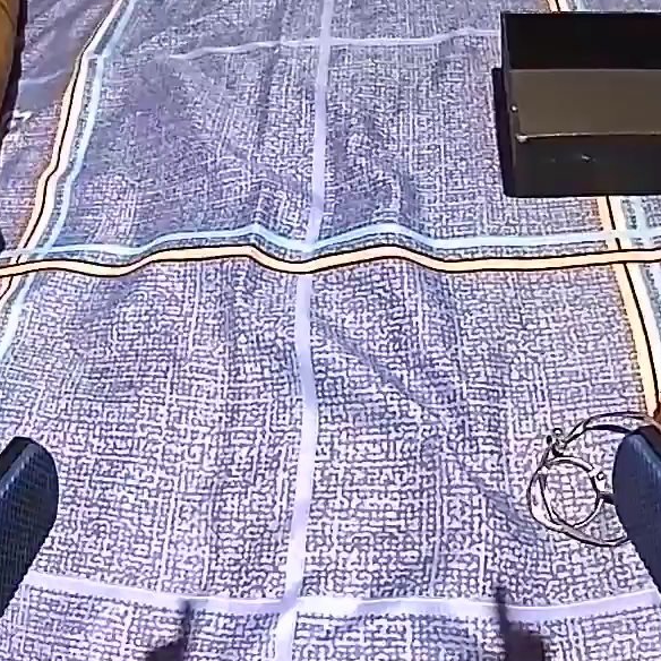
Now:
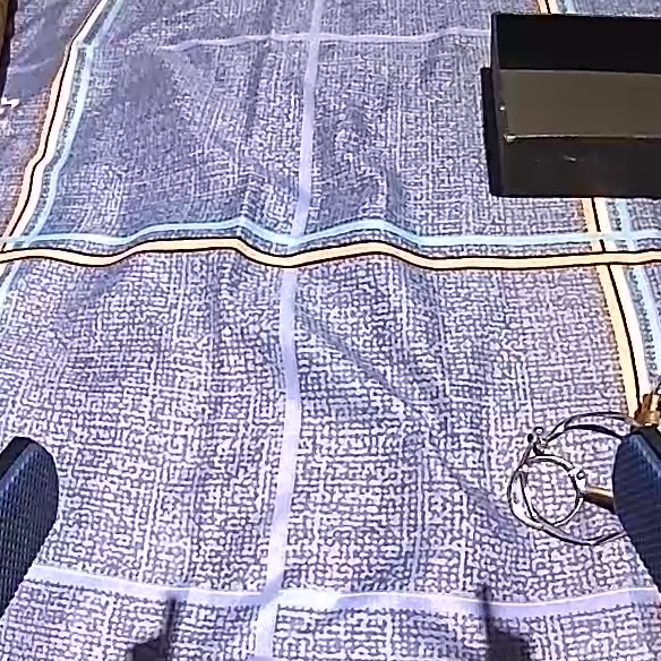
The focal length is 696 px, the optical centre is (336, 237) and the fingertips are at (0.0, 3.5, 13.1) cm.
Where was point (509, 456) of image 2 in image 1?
[528, 458]
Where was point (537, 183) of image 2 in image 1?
[550, 183]
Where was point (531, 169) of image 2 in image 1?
[544, 168]
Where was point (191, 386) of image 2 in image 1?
[208, 394]
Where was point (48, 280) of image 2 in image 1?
[62, 291]
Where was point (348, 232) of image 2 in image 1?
[361, 237]
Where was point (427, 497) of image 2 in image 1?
[445, 501]
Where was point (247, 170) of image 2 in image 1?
[259, 177]
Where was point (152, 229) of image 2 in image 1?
[166, 238]
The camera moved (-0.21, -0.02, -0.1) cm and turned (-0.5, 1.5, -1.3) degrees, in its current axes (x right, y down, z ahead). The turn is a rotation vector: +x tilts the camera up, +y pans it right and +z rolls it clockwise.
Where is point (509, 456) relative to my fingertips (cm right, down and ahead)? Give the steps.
Match in image 1: (528, 458)
Lens distortion: too large to triangulate
Depth by eye: about 25.1 cm
Right of the camera: about 6.6 cm
Down from the camera: about 8.3 cm
Offset = (right, down, depth) - fingertips = (6.6, 8.3, 25.1) - (0.0, 3.5, 13.1) = (6.6, 4.8, 12.0) cm
Between the fingers? no
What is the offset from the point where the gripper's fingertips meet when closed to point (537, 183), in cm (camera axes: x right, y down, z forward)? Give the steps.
Match in image 1: (550, 183)
Lens distortion: small
Corrected for the turn = (550, 183) rotated by (0.5, -1.5, 1.3) degrees = (532, 182)
Shift in x = 532 - 537 = -5 px, too small to triangulate
Depth by eye: about 32.3 cm
Right of the camera: about 9.6 cm
Down from the camera: about -2.6 cm
Offset = (right, down, depth) - fingertips = (9.6, -2.6, 32.3) - (0.0, 3.5, 13.1) = (9.6, -6.1, 19.2) cm
Between the fingers? no
